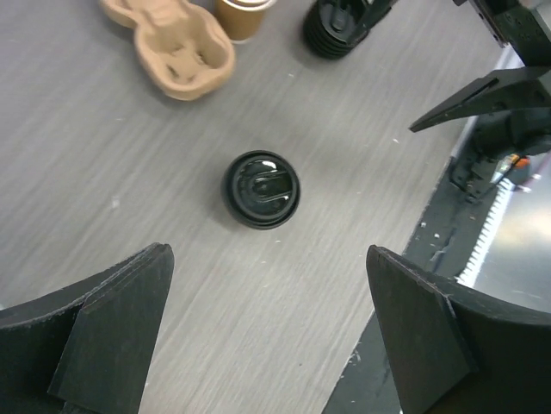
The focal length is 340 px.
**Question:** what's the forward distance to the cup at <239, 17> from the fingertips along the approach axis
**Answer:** Roughly 0.377 metres ahead of the tips.

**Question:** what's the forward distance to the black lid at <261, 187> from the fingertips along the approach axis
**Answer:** Roughly 0.170 metres ahead of the tips.

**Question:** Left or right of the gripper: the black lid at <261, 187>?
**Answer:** I'd say left.

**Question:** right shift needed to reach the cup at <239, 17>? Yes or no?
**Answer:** No.

